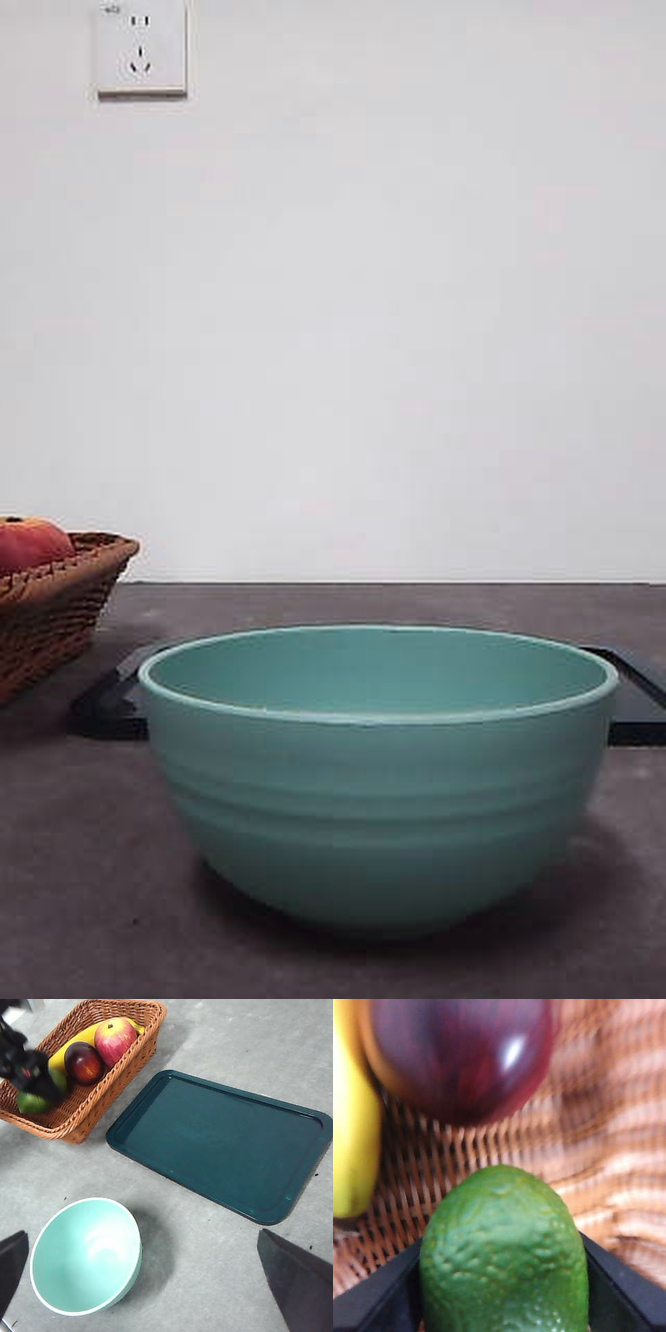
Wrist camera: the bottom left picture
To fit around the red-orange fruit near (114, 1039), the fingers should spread 7 centimetres.
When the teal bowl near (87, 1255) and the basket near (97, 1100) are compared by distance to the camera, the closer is the teal bowl.
